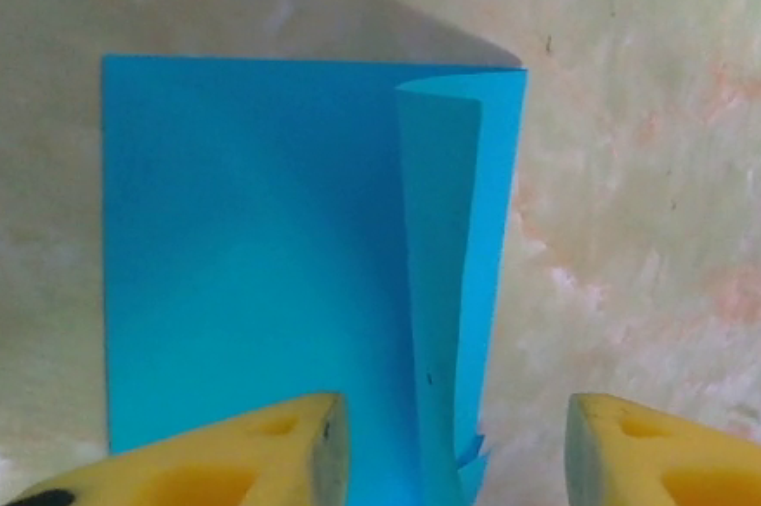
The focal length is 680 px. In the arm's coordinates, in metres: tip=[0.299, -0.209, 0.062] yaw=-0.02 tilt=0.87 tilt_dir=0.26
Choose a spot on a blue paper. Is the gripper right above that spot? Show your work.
Blue paper: at (304, 219)
Spot straight below the gripper: (274, 285)
Error right in the image ~ 0.007 m
Error up in the image ~ 0.011 m
Image right, in the arm's axes = (cos(yaw), sin(yaw)) = (cos(-0.02), sin(-0.02)) = (1.000, -0.020)
Image up, in the arm's axes = (-sin(yaw), cos(yaw)) = (0.020, 1.000)
Move = error right * image right + error up * image up = 0.007 * (1.000, -0.020) + 0.011 * (0.020, 1.000) = (0.007, 0.011) m
New position = tip + move = (0.299, -0.209) + (0.007, 0.011) = (0.306, -0.198) m
Distance to move = sqrt(0.007**2 + 0.011**2) = 0.013 m
Lined up (within 0.02 m)? 0.013 < 0.02, so yes
